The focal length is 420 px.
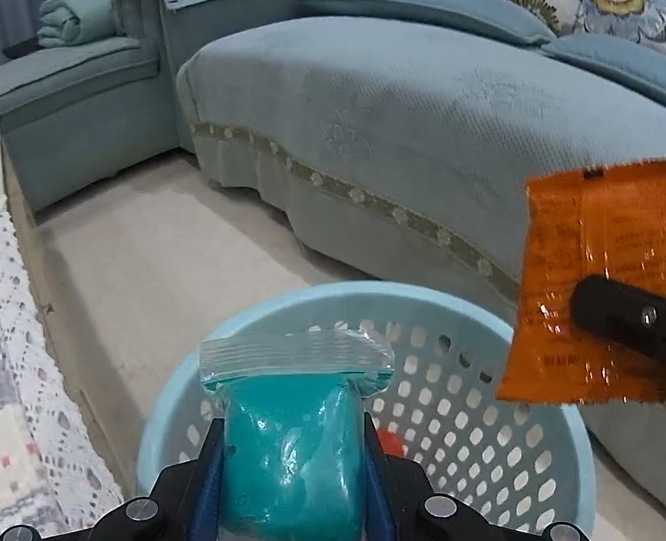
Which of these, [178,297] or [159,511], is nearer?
[159,511]

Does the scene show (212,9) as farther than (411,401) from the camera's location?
Yes

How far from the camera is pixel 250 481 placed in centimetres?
8.9

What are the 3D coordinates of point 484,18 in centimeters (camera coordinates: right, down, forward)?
(31.4, -51.9, 70.5)

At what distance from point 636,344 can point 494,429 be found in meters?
0.217

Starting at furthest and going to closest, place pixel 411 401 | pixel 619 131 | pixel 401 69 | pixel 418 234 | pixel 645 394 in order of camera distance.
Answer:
pixel 418 234 → pixel 401 69 → pixel 619 131 → pixel 411 401 → pixel 645 394

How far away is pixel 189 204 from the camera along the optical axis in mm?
1048

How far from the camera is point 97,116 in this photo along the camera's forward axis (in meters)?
0.980

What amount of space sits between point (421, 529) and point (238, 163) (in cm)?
96.6

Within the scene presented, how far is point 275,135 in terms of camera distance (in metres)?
0.781

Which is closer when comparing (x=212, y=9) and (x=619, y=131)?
(x=619, y=131)

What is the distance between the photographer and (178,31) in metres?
0.872

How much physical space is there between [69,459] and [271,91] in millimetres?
724

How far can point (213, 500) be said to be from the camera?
0.274 ft

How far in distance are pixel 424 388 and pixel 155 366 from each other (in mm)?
494

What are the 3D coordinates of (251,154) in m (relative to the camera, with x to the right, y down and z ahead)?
(-0.177, -0.263, 0.904)

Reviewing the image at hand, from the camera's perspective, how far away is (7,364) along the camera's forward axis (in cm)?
16.4

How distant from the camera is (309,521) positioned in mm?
83

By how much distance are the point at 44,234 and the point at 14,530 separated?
118.2 centimetres

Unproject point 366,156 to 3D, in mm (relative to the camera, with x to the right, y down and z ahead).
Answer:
(52, -175, 631)

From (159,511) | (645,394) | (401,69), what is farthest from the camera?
(401,69)

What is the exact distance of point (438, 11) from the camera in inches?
30.10

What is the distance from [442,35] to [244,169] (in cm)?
53.5
